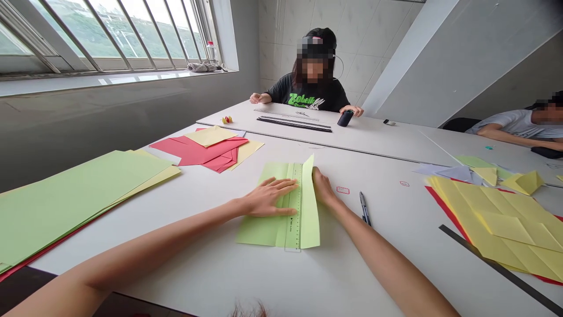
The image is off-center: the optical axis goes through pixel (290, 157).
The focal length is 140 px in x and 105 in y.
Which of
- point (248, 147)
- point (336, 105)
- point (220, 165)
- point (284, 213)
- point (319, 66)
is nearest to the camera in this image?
point (284, 213)

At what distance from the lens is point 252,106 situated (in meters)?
0.91

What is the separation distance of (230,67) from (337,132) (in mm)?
1219

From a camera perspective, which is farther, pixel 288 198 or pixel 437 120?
pixel 437 120

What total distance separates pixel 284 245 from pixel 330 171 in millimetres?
303

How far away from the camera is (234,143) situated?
53.8 cm

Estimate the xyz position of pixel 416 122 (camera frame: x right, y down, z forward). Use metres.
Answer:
(0.926, -0.345, 1.017)

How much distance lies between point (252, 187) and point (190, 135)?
0.41 meters

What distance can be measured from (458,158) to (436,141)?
0.610 feet

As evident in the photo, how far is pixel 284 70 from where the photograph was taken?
4.971 ft

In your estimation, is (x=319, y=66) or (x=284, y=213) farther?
(x=319, y=66)

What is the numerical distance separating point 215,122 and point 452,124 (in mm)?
2037

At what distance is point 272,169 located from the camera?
453mm

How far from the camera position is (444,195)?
0.45 meters

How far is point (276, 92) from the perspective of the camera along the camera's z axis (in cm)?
100.2

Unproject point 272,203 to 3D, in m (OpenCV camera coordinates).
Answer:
(-0.040, 0.135, 0.314)

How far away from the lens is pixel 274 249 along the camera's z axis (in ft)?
0.88

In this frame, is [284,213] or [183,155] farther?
[183,155]

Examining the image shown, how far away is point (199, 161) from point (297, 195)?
341 mm

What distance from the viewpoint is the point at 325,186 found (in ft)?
1.13

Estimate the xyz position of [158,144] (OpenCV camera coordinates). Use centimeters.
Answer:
(-47.2, -6.6, 49.5)

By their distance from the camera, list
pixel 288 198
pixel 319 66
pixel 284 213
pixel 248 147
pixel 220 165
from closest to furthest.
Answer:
1. pixel 284 213
2. pixel 288 198
3. pixel 220 165
4. pixel 248 147
5. pixel 319 66

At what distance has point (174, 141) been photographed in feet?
1.68
